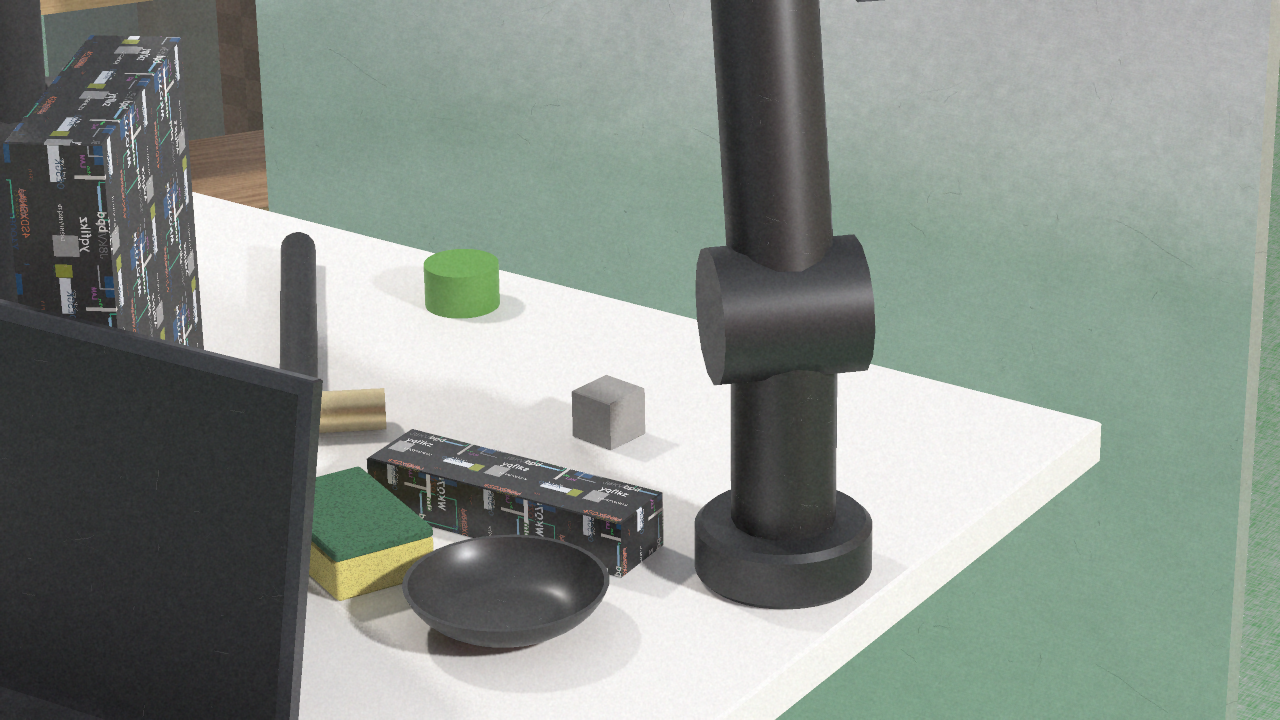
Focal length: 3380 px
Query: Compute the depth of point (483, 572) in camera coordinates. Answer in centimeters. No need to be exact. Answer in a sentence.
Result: I'd say 196 centimeters.
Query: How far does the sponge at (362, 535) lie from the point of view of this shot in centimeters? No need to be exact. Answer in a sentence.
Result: The depth is 196 centimeters.
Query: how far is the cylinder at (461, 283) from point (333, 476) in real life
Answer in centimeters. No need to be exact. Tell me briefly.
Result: Looks like 32 centimeters.
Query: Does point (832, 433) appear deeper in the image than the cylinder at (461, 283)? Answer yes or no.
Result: no
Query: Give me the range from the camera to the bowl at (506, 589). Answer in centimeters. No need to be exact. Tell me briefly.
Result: Roughly 195 centimeters.
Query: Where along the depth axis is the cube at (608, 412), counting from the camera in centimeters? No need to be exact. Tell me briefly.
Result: Close to 212 centimeters.
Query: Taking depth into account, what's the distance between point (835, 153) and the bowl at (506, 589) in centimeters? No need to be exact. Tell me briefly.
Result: 62 centimeters
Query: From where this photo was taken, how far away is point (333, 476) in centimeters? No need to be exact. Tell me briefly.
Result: Looks like 203 centimeters.
